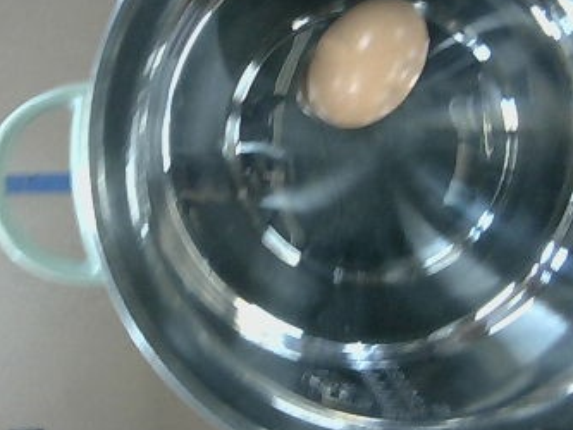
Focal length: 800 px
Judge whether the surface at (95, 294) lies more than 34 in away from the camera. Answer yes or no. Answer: No.
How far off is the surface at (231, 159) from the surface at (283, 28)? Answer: 2.4 in.
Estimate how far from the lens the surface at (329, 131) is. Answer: 14.4 in.
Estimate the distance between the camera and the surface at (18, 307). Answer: 15.4 in.
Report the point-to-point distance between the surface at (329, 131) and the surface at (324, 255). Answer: 2.3 in.
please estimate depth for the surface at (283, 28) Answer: 13.5 in.
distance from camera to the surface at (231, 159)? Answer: 14.0 in.
